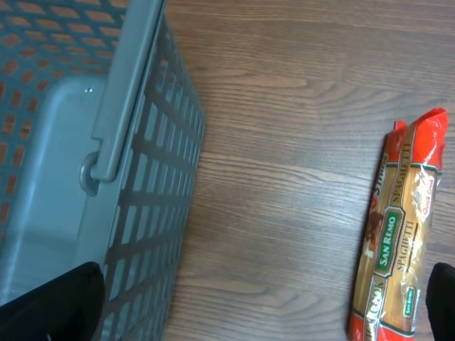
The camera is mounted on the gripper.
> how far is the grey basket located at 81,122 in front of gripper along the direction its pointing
around 357mm
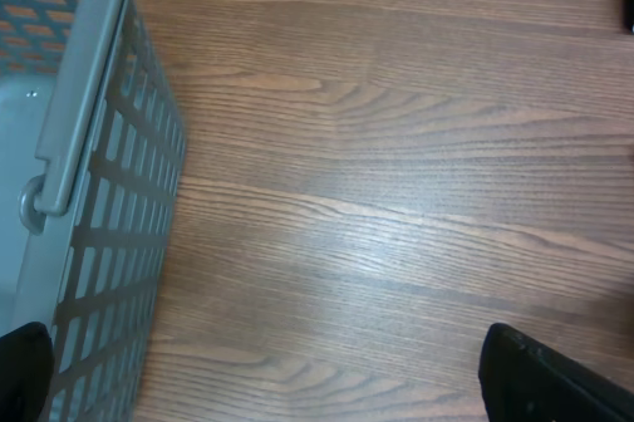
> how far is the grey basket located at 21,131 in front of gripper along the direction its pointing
around 361mm
